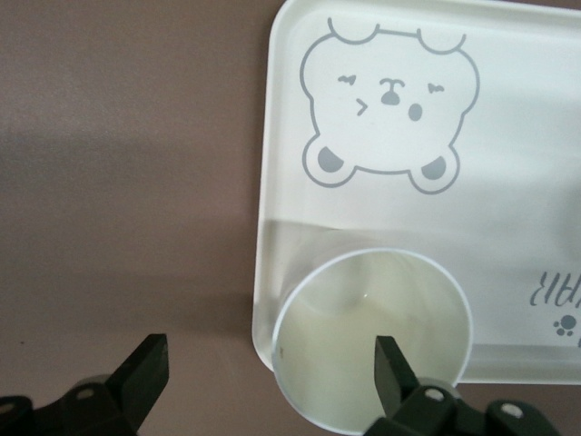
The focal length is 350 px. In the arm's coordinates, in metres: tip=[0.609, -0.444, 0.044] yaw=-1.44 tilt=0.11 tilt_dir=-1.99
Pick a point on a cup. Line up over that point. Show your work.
Cup: pixel (354, 290)
Where the gripper would land: (269, 317)
Error right in the image ≈ 0.051 m
Error up in the image ≈ 0.014 m
Image right, in the arm's axes = (cos(yaw), sin(yaw)) = (cos(-1.44), sin(-1.44)) = (0.130, -0.991)
Image up, in the arm's axes = (-sin(yaw), cos(yaw)) = (0.991, 0.130)
Move = error right × image right + error up × image up = 0.051 × (0.130, -0.991) + 0.014 × (0.991, 0.130) = (0.021, -0.049) m
Goal = tip + move = (0.609, -0.444) + (0.021, -0.049) = (0.630, -0.493) m
Distance to move = √(0.021² + (-0.049)²) = 0.053 m
Lined up to begin with (within 0.02 m)? 0.053 ≥ 0.02, so no
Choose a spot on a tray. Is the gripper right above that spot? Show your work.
Tray: pixel (422, 126)
Where the gripper would land: (269, 317)
Error right in the image ≈ 0.091 m
Error up in the image ≈ 0.109 m
Image right, in the arm's axes = (cos(yaw), sin(yaw)) = (cos(-1.44), sin(-1.44)) = (0.130, -0.991)
Image up, in the arm's axes = (-sin(yaw), cos(yaw)) = (0.991, 0.130)
Move = error right × image right + error up × image up = 0.091 × (0.130, -0.991) + 0.109 × (0.991, 0.130) = (0.120, -0.076) m
Goal = tip + move = (0.609, -0.444) + (0.120, -0.076) = (0.729, -0.520) m
Distance to move = √(0.120² + (-0.076)²) = 0.142 m
Lined up (within 0.02 m)? 0.142 ≥ 0.02, so no
